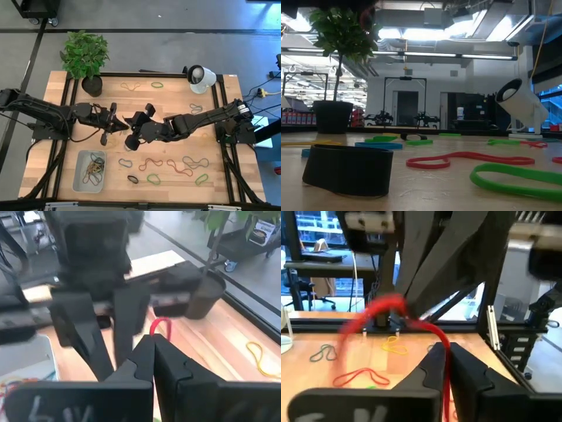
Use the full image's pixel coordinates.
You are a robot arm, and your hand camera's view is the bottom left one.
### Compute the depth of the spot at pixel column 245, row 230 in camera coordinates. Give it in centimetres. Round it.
Approximately 209 centimetres

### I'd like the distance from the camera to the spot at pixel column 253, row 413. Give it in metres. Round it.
Approximately 0.04 metres

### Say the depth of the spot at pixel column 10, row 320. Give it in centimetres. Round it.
Approximately 14 centimetres

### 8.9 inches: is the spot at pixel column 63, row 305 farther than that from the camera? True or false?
False

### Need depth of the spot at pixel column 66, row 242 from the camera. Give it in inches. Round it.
Approximately 5 inches

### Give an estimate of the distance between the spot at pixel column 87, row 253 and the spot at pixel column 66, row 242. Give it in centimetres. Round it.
Approximately 2 centimetres

